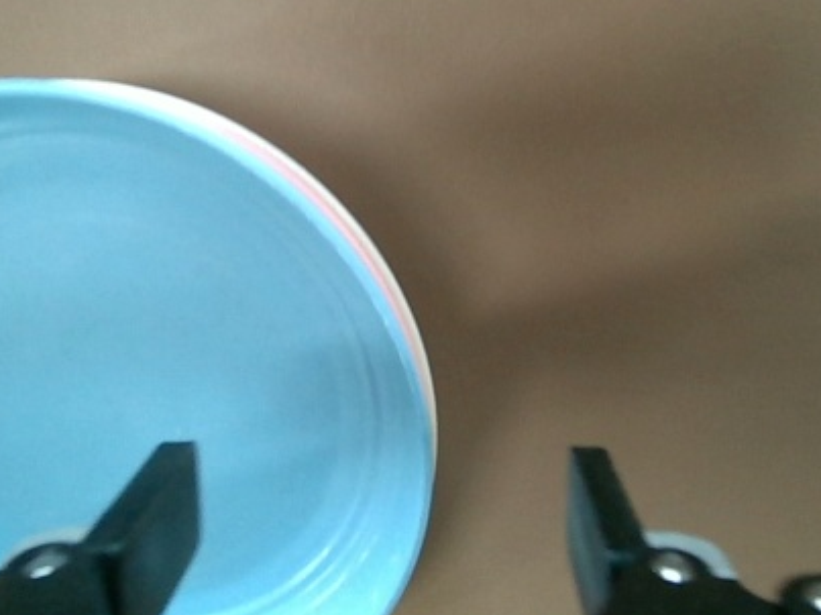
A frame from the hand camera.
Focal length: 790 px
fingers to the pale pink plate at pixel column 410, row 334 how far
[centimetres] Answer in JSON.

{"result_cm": 5.9}

